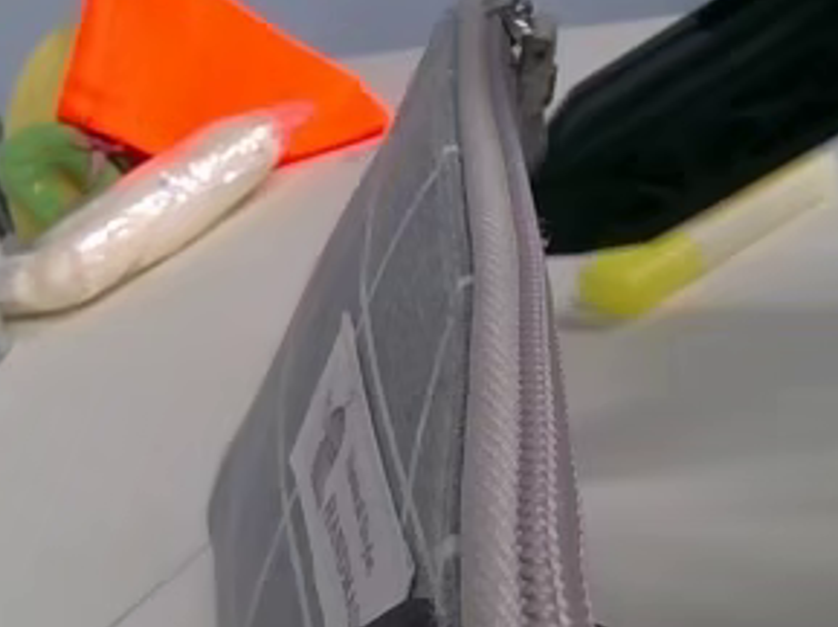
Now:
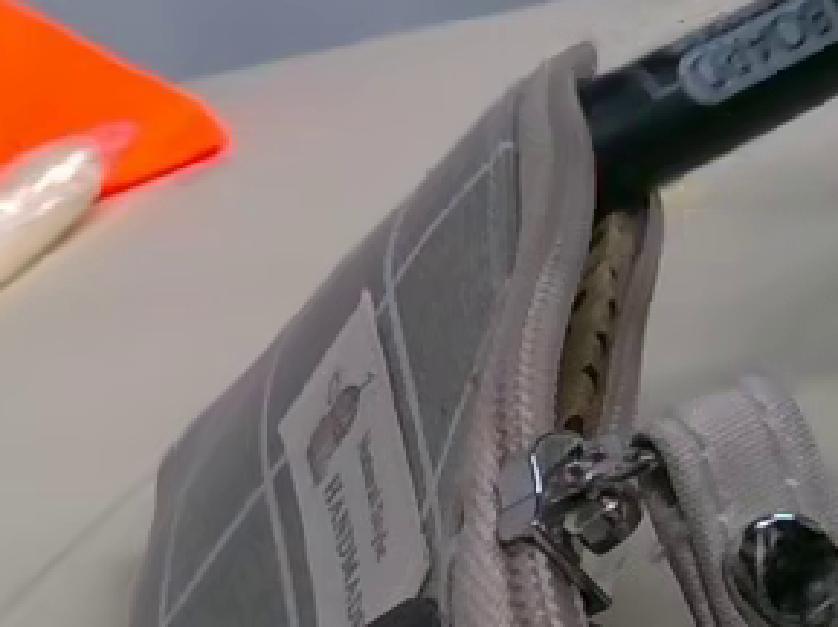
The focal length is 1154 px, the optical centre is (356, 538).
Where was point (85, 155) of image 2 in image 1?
[266, 128]
